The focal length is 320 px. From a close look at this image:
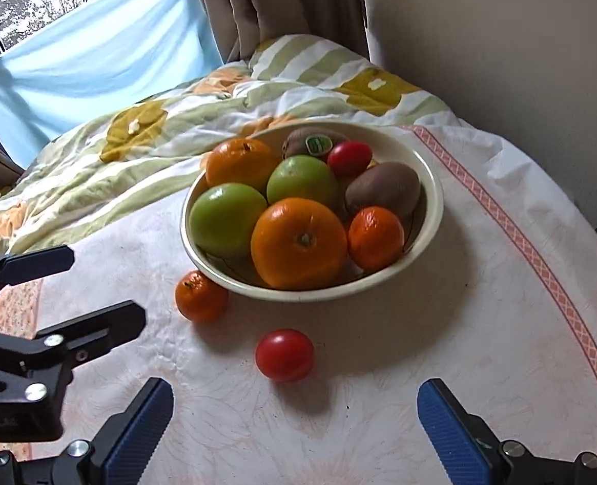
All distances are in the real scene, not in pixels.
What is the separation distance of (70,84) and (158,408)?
1577 millimetres

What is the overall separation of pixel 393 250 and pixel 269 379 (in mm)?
108

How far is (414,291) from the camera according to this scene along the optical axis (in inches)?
7.91

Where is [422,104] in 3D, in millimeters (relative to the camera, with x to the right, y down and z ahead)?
(273, -320, 620)

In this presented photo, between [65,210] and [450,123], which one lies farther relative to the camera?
[65,210]

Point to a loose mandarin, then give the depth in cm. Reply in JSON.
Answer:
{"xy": [202, 297], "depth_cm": 19.1}

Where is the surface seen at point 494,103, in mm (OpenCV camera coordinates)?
(545, -422, 704)

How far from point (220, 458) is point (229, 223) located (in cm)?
14.7

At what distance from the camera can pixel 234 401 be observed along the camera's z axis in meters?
0.170

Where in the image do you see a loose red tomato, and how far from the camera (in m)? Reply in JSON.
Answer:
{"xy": [285, 355], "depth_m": 0.162}

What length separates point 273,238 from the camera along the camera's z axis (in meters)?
0.176

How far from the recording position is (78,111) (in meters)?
1.114

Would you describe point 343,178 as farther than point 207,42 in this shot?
No

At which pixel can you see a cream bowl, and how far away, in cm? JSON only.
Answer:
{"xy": [418, 242], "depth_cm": 18.4}

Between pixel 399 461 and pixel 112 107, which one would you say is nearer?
pixel 399 461

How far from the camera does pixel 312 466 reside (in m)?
0.139

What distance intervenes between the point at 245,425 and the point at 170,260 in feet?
0.500

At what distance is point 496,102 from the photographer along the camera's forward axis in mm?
694

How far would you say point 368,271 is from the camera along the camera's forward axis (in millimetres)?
185

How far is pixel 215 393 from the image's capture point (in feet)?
0.575
